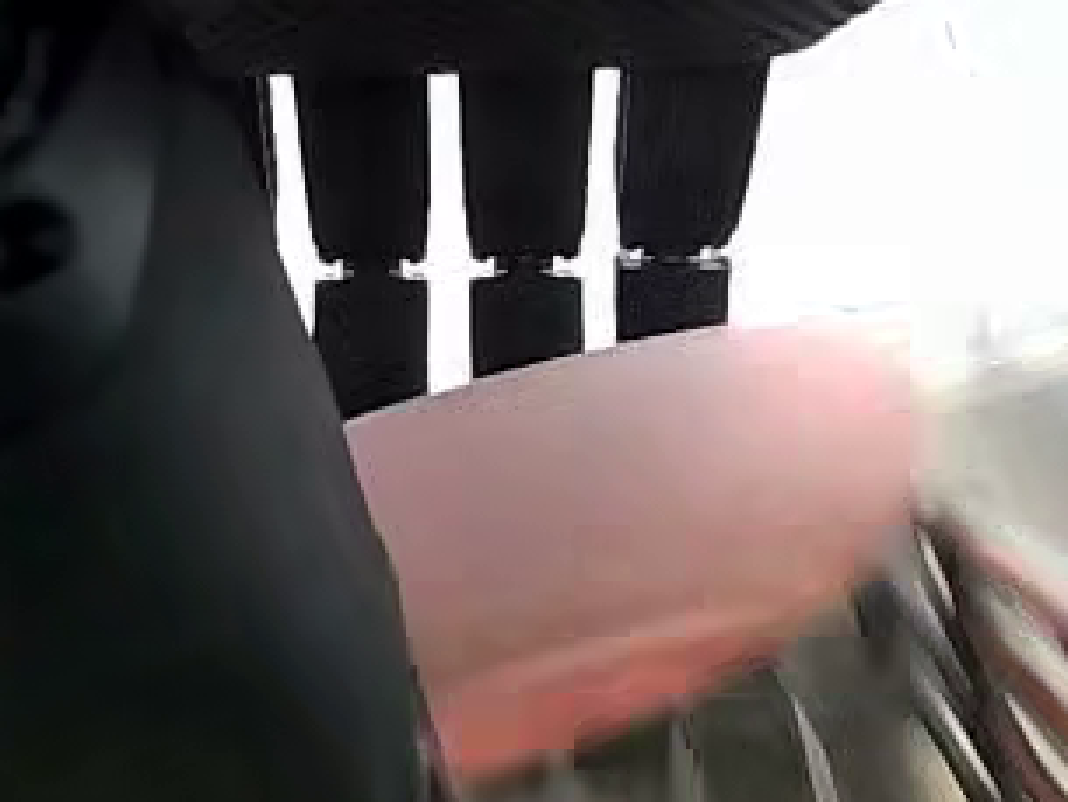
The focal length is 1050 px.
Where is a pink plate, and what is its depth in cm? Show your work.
Pixel: (660, 520)
Edges: (611, 354), (712, 682)
Apparent span = sqrt((712 - 611)**2 + (682 - 354)**2) = 343 px
Real span ~ 3.2 cm
Depth = focal length * real span / apparent span = 1050 * 3.2 / 343 = 9.8 cm
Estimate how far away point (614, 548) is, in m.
0.098
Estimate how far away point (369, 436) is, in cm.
9.8
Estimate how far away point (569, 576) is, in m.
0.097
